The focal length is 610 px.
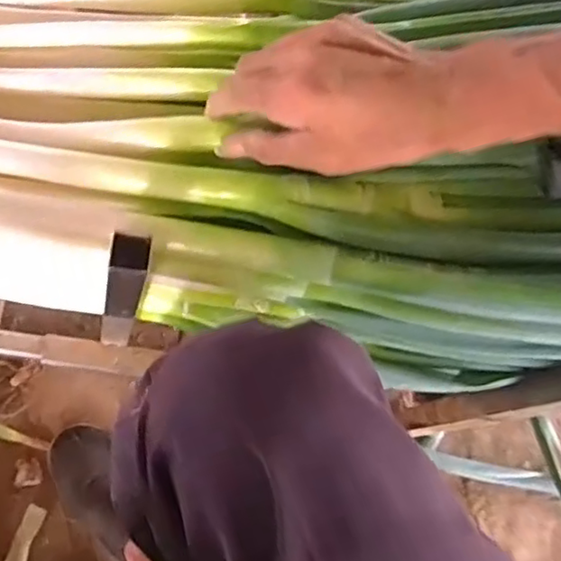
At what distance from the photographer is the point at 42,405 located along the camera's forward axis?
0.75 m

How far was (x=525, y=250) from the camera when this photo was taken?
15.85 inches

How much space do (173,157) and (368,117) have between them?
5.39 inches

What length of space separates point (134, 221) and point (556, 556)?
769mm

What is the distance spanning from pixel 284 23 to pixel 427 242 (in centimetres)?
18.9

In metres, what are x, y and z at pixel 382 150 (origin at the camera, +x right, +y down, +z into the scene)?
(0.054, -0.076, 0.360)

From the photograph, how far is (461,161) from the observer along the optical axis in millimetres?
411

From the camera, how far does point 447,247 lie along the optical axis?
403mm

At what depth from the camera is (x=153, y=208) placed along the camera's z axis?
41.9 centimetres

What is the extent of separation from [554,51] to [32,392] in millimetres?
669

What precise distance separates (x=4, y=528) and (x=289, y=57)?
65.0 centimetres

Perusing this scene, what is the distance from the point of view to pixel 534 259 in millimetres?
402

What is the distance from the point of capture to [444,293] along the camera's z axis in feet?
1.34

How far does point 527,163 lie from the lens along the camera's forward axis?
40.7 centimetres

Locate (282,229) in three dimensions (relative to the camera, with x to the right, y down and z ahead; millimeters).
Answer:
(-2, -36, 414)

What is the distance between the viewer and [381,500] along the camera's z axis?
32.3 cm

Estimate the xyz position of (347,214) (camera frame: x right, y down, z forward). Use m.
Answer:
(0.038, -0.045, 0.407)
